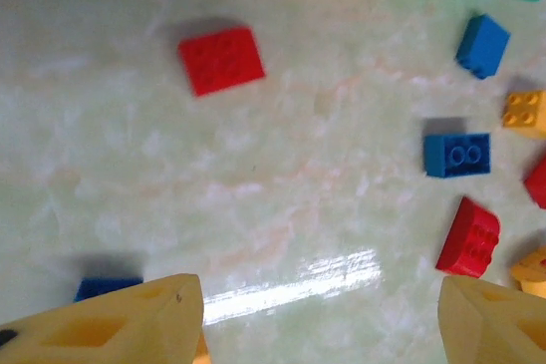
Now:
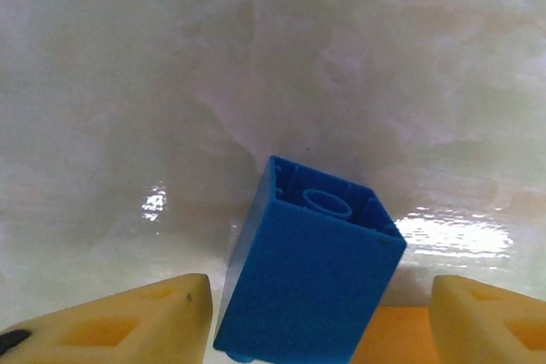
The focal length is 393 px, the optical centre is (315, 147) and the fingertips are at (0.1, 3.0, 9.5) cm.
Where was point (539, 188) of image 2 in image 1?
[232, 251]
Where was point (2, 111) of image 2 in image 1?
out of view
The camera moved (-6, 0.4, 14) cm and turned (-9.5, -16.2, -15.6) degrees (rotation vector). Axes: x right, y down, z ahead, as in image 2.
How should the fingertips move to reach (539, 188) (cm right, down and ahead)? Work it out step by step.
In image 1: (232, 251)
Lens distortion: small
With the camera's turn undone = (232, 251) rotated by (9.5, 16.2, 15.6) degrees = (329, 172)
Disparity in x = 329 - 539 = -210 px
Pixels from centre = 329 - 315 = 14 px
Depth = (focal length * move right - pixels from centre * move ahead) / disparity = (393 * (-6) - 14 * 14) / (-210) = (-2358 - 196) / (-210) = -2554 / (-210) = 12.2 cm
Right of the camera = (x - centre x) * depth / focal length = (539 - 315) * 12.2 / 393 = 7.0 cm
Down from the camera = (y - centre y) * depth / focal length = (188 - 147) * 12.2 / 393 = 1.3 cm
Offset = (right, down, depth) - fingertips = (7.0, 1.3, 12.2) - (0.1, 3.0, 9.5) = (6.9, -1.7, 2.7) cm
Between the fingers? no
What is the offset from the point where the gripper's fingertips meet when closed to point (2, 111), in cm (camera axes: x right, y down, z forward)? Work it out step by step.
In image 1: out of view, so can't triangulate
Depth: about 9.8 cm
Right of the camera = (x - centre x) * depth / focal length = (2 - 315) * 9.8 / 393 = -7.8 cm
Down from the camera = (y - centre y) * depth / focal length = (111 - 147) * 9.8 / 393 = -0.9 cm
Offset = (right, down, depth) - fingertips = (-7.8, -0.9, 9.8) - (0.1, 3.0, 9.5) = (-7.9, -3.9, 0.3) cm
Between the fingers? no
